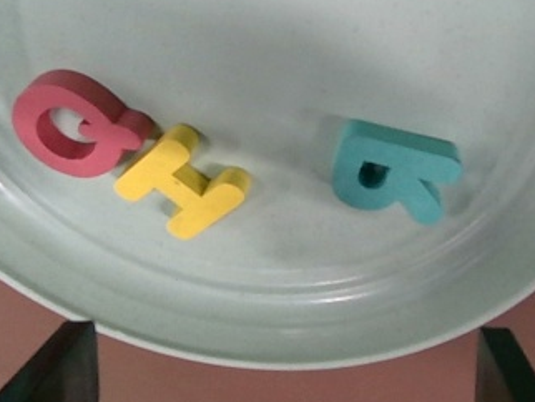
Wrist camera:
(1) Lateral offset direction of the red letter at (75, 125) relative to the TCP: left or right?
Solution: Left
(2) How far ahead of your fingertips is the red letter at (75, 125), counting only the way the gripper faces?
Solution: About 1.2 inches
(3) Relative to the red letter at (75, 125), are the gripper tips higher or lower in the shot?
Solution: Lower
